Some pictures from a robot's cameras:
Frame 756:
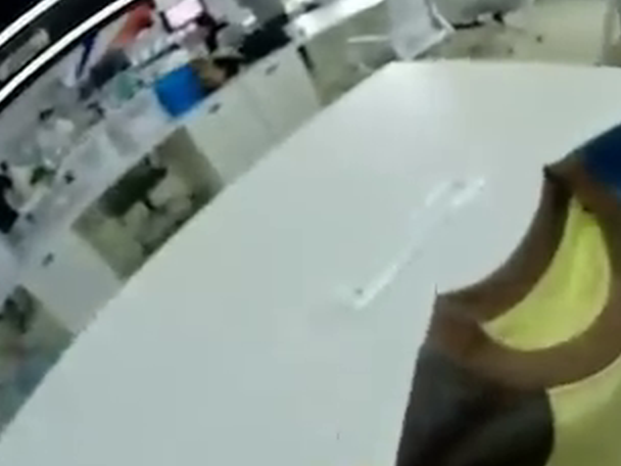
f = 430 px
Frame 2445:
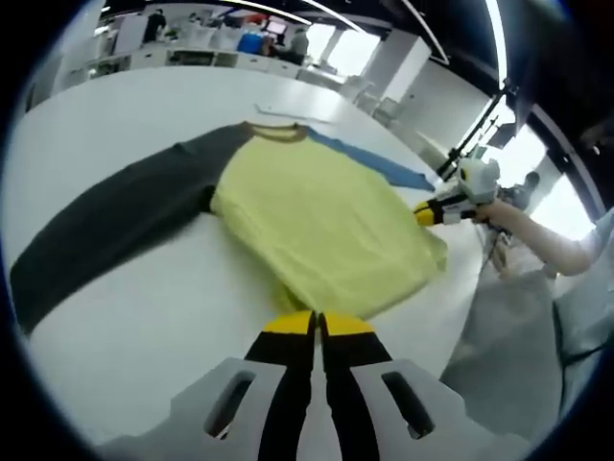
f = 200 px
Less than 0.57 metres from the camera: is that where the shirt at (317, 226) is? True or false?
true
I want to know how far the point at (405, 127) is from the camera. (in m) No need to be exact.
4.3 metres
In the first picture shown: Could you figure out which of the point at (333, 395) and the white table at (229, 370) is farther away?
the white table at (229, 370)
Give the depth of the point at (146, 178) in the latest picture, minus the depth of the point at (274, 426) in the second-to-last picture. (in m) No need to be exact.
-0.3 metres
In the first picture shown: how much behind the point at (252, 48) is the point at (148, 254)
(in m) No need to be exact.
0.6 metres
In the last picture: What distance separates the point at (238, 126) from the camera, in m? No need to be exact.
0.3 metres
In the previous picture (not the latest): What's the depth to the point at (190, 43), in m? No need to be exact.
4.8 metres
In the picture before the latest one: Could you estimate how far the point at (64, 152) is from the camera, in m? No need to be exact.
4.7 metres
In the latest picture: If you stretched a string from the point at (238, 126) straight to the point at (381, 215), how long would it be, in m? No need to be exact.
0.3 metres
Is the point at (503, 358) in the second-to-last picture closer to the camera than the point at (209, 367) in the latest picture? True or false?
false
